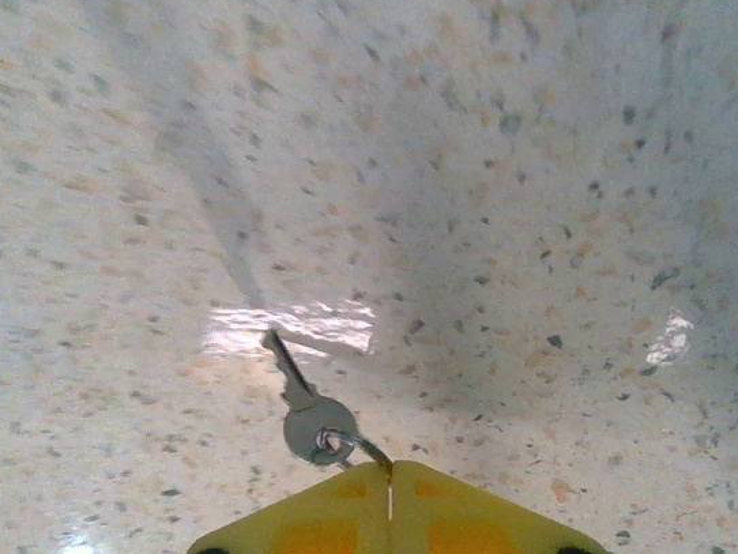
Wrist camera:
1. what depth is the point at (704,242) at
Roughly 3.3in.
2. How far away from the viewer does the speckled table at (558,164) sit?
Roughly 3.4in.
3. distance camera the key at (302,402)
Roughly 4.5in.
